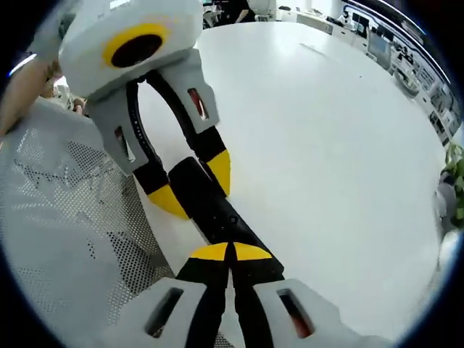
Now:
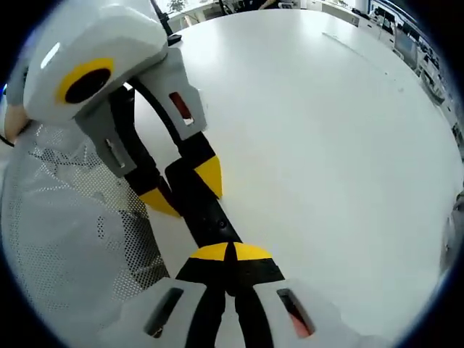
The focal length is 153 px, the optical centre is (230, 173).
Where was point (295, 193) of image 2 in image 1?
[294, 183]
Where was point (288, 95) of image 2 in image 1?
[275, 100]
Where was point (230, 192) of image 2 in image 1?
[234, 189]
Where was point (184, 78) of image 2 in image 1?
[201, 77]
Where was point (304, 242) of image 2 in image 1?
[310, 226]
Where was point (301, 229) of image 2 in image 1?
[305, 214]
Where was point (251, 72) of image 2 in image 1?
[238, 81]
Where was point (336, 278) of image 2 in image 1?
[345, 255]
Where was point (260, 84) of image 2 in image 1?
[248, 92]
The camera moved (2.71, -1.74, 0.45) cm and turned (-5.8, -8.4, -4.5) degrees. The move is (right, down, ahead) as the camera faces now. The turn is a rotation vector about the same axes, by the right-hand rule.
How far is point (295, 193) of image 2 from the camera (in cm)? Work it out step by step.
Same point in image 1: (294, 183)
Lens distortion: too large to triangulate
Depth by eye ≈ 14.0 cm
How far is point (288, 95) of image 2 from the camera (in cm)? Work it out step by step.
Same point in image 1: (275, 100)
Lens distortion: too large to triangulate
Depth by eye ≈ 18.1 cm
